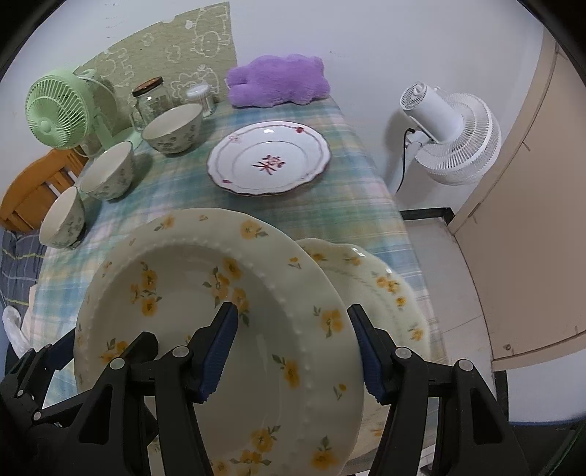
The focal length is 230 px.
Prompt: distance from camera to the white floor fan at pixel x=451, y=136? Report lengths in metres. Answer in JSON.
Response: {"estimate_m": 0.394}

Prompt: distance from camera to the red flower motif at pixel x=269, y=161? Report lengths in metres. Answer in JSON.
Response: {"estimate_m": 0.322}

Prompt: distance from camera to the spot at pixel x=155, y=209? Report lengths in metres. Answer in JSON.
Response: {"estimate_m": 0.298}

